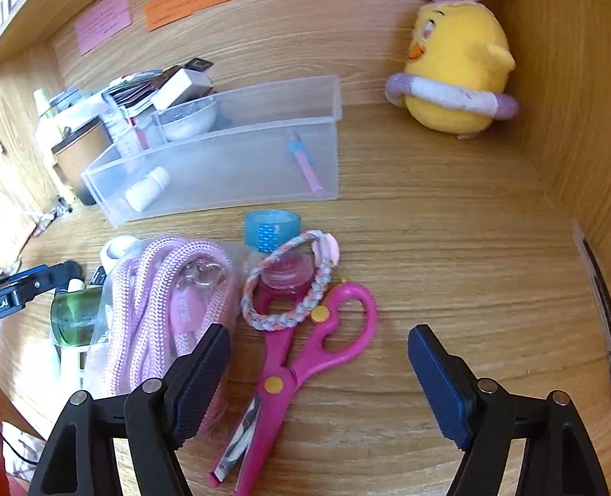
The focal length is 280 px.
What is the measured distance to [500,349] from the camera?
0.12 metres

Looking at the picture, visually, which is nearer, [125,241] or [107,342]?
[107,342]

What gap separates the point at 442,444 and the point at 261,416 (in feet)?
0.28

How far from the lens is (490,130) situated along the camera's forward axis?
295mm

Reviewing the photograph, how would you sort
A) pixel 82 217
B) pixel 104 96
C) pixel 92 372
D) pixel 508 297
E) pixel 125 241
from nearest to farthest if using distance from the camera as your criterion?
pixel 92 372 → pixel 508 297 → pixel 125 241 → pixel 104 96 → pixel 82 217

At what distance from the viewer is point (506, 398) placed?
5.7 cm

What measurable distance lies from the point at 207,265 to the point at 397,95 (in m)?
0.28

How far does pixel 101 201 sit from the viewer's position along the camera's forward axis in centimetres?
24.1

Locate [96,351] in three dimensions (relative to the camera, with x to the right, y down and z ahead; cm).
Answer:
(-11.5, 5.5, 11.4)

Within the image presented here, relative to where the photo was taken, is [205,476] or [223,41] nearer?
[205,476]

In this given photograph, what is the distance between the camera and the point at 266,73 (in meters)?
0.37

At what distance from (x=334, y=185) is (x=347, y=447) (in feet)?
0.60

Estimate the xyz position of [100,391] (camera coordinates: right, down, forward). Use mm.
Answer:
(-106, 72, 100)

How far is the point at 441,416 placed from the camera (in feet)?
0.23

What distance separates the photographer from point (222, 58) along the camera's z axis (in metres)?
0.36

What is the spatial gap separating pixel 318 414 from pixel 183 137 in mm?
387

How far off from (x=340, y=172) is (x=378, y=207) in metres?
0.06

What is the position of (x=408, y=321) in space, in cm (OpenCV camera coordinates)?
(5.6, 4.1, 14.3)

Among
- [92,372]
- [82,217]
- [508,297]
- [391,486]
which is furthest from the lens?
[82,217]

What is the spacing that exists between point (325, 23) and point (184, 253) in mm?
377

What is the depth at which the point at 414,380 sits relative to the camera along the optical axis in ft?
0.39

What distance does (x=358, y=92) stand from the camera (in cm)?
38.3

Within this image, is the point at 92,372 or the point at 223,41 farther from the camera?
the point at 223,41
